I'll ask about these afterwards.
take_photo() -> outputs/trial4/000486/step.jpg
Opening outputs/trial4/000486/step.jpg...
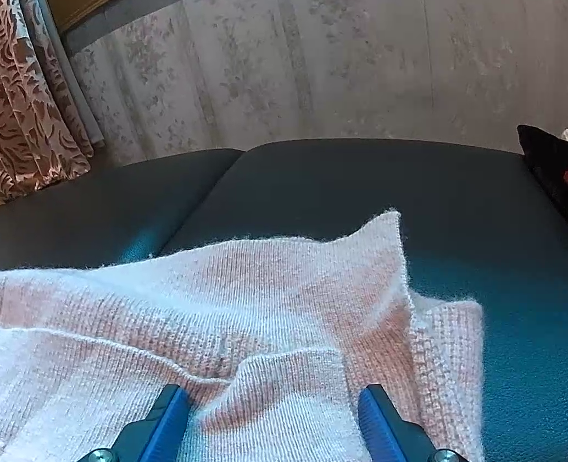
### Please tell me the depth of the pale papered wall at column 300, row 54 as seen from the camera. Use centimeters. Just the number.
47.0

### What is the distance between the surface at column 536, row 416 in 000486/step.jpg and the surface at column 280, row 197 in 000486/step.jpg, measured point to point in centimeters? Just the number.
25.3

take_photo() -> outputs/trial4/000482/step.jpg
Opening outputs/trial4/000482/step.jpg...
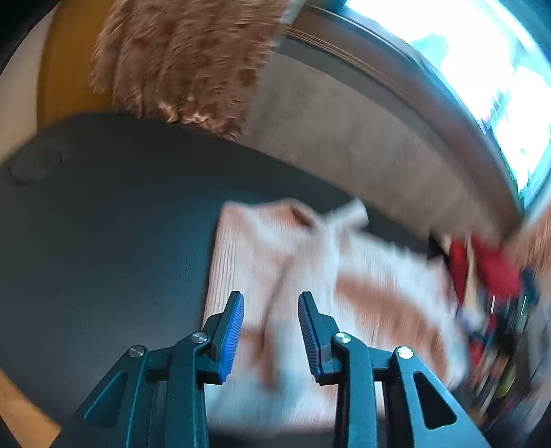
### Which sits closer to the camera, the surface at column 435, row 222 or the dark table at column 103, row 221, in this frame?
dark table at column 103, row 221

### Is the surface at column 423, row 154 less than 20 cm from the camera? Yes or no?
no

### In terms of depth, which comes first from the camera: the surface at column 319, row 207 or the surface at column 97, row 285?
surface at column 97, row 285

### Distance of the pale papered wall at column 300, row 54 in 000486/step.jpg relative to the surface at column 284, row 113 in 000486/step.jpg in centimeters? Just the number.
10.6

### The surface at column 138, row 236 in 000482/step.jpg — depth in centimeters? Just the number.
22.9

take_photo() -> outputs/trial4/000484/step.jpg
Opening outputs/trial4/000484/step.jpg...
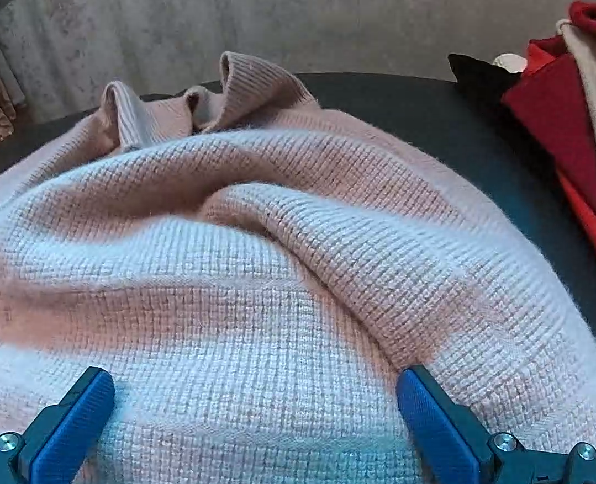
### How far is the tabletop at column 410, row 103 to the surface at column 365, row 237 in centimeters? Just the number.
20.9

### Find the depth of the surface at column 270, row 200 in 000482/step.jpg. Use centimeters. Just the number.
38.2

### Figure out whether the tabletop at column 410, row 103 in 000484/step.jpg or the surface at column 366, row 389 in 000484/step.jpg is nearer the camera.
surface at column 366, row 389 in 000484/step.jpg

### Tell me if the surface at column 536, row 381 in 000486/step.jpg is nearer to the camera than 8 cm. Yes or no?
no

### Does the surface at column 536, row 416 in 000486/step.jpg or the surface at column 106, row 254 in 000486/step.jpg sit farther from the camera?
surface at column 106, row 254 in 000486/step.jpg

